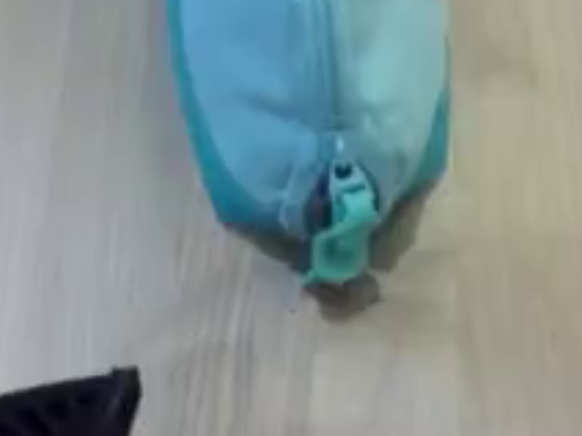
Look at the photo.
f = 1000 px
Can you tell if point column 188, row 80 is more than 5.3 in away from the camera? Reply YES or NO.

YES

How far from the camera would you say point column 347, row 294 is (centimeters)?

32.2

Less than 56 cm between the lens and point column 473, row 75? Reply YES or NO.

YES

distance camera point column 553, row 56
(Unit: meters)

0.362

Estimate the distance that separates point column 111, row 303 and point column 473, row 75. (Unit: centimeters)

14.9

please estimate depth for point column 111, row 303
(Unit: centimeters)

32.5

